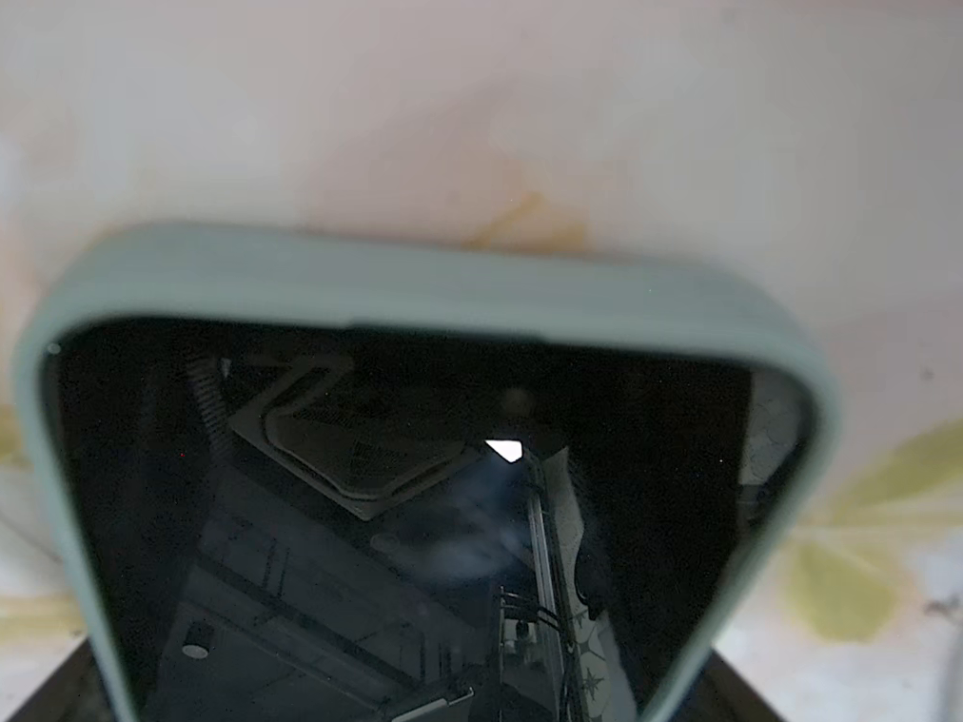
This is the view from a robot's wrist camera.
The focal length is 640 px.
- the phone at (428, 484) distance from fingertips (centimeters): 4
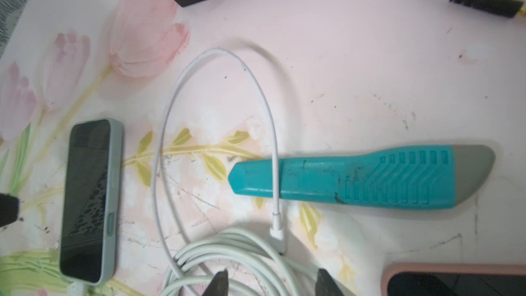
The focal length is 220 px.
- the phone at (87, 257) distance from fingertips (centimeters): 21
